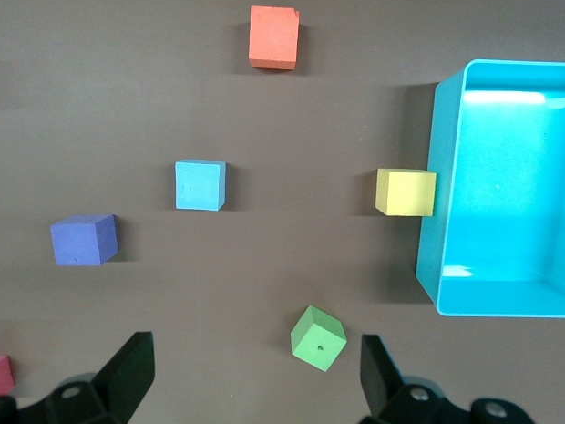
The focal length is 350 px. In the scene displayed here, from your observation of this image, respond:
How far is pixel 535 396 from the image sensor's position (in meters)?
0.618

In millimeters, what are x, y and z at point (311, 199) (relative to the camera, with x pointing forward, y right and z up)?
(541, 44, 19)

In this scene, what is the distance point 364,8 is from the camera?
0.486 meters

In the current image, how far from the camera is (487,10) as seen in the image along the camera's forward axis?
0.487m

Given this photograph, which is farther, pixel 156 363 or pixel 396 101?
pixel 156 363

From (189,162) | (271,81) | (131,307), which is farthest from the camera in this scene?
(131,307)

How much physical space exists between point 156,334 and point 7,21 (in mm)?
505

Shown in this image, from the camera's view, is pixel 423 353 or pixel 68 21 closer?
pixel 68 21

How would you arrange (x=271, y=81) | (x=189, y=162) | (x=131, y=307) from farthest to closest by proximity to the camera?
1. (x=131, y=307)
2. (x=271, y=81)
3. (x=189, y=162)

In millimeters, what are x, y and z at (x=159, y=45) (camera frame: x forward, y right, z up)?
(493, -172, 234)

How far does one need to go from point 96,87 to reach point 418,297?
59.1 cm

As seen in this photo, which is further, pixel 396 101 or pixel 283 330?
pixel 283 330

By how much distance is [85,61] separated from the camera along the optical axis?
1.629 feet

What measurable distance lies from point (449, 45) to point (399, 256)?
319 millimetres

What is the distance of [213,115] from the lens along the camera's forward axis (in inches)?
20.23

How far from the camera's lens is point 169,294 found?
57.2cm

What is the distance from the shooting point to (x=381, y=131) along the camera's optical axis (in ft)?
1.709

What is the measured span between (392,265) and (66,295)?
1.740ft

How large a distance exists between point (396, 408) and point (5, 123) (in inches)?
24.81

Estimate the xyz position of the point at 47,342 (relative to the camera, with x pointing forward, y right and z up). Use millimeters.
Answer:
(588, -395, -219)

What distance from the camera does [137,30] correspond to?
0.489 meters

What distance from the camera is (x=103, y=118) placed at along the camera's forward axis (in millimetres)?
513

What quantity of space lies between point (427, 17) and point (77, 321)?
71.4 cm
